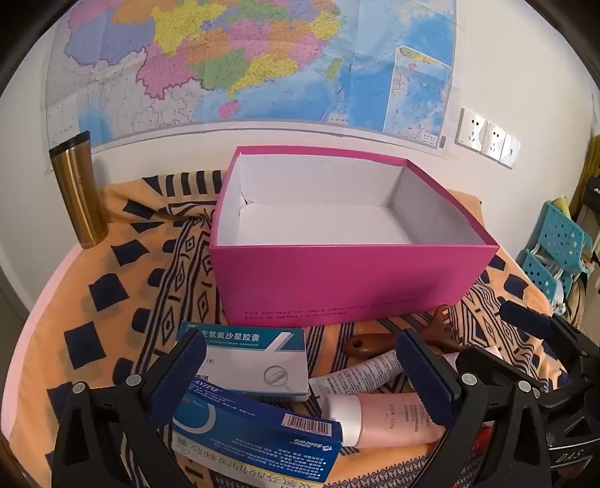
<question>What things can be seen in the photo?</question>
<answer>Map, pink box, tumbler, medicine boxes, tubes, patterned cloth, wall sockets, blue basket, gripper</answer>
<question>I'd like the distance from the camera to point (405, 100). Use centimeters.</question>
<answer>29.9 centimeters</answer>
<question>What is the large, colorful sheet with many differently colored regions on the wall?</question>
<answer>It is a map.</answer>
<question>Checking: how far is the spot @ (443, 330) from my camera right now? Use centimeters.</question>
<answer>20.7 centimeters</answer>
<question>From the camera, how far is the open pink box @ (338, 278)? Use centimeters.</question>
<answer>16.8 centimeters</answer>
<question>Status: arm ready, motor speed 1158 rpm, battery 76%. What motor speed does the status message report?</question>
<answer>1158 rpm</answer>
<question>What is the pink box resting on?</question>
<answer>It is resting on an orange cloth with dark patterns.</answer>
